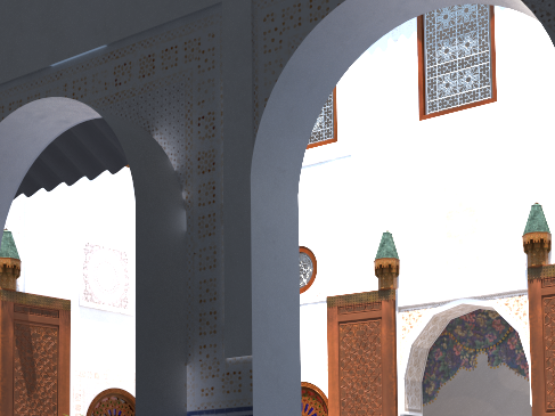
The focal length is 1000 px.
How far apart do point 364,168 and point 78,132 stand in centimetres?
456

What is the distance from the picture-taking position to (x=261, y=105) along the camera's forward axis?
2.20 m

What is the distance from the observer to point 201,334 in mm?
2178

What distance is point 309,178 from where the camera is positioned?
321 inches

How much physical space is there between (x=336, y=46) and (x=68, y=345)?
19.9ft

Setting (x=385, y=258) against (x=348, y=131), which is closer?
(x=385, y=258)

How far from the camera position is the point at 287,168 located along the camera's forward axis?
206 centimetres

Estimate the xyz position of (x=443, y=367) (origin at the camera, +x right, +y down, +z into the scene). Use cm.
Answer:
(123, 116, 731)

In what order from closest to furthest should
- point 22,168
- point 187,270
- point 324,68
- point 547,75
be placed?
1. point 324,68
2. point 187,270
3. point 22,168
4. point 547,75

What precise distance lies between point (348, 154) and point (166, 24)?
219 inches

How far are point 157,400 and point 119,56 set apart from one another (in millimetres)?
864

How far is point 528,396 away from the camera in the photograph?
353 inches

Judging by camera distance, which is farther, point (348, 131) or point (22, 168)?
point (348, 131)

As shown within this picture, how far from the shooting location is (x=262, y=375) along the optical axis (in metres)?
1.89

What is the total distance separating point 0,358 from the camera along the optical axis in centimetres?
726

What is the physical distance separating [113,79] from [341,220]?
5.43 m

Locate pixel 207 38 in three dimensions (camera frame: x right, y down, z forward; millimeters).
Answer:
(-146, -362, 2349)

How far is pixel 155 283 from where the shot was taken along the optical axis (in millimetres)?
2163

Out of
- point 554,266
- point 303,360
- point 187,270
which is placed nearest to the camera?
point 187,270

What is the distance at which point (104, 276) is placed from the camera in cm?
827

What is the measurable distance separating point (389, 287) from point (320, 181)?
116 centimetres

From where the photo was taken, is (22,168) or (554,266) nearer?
(22,168)

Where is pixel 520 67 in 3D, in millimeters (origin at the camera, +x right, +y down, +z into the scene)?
(1700, -973, 7163)
